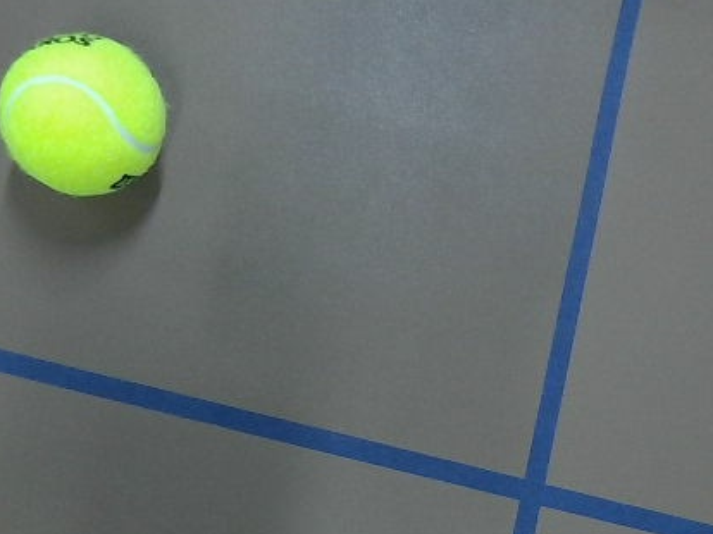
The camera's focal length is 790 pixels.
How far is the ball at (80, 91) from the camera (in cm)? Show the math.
Actual size: about 6.6 cm
Edges: (80, 33), (80, 195)
Apparent size = 195 - 33 = 162 px
Depth = focal length * actual size / apparent size = 790 * 6.6 / 162 = 32.2 cm
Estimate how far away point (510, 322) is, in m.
0.379
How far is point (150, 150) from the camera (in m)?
0.340
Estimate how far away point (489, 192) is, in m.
0.388
